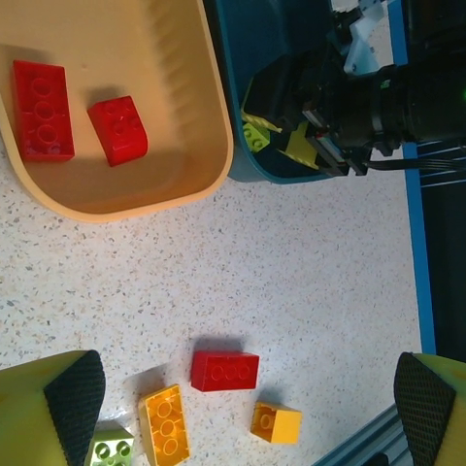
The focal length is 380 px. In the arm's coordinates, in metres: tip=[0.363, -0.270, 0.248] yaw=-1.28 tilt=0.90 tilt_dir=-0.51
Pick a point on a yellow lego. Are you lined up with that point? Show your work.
Yellow lego: pixel (160, 410)
Where the gripper would land if it went straight down: (31, 305)
Offset right in the image ≈ 0.096 m
Offset up in the image ≈ -0.087 m
Image right, in the arm's axes = (cos(yaw), sin(yaw)) = (cos(-1.28), sin(-1.28)) = (0.287, -0.958)
Image up, in the arm's axes = (-sin(yaw), cos(yaw)) = (0.958, 0.287)
Move = offset right × image right + offset up × image up = 0.096 × (0.287, -0.958) + (-0.087) × (0.958, 0.287) = (-0.056, -0.117) m
Target = tip + move = (0.363, -0.270) + (-0.056, -0.117) = (0.307, -0.387) m
Length of the move = √((-0.056)² + (-0.117)²) = 0.130 m
Lined up (within 0.02 m)? 0.130 ≥ 0.02, so no
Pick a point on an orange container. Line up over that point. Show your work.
Orange container: pixel (145, 50)
Where the gripper would land if it went straight down: (31, 305)
Offset right in the image ≈ 0.075 m
Offset up in the image ≈ 0.219 m
Image right, in the arm's axes = (cos(yaw), sin(yaw)) = (cos(-1.28), sin(-1.28)) = (0.287, -0.958)
Image up, in the arm's axes = (-sin(yaw), cos(yaw)) = (0.958, 0.287)
Move = offset right × image right + offset up × image up = 0.075 × (0.287, -0.958) + 0.219 × (0.958, 0.287) = (0.231, -0.009) m
Target = tip + move = (0.363, -0.270) + (0.231, -0.009) = (0.594, -0.279) m
Length of the move = √(0.231² + (-0.009)²) = 0.231 m
Lined up already (within 0.02 m)? 0.231 ≥ 0.02, so no
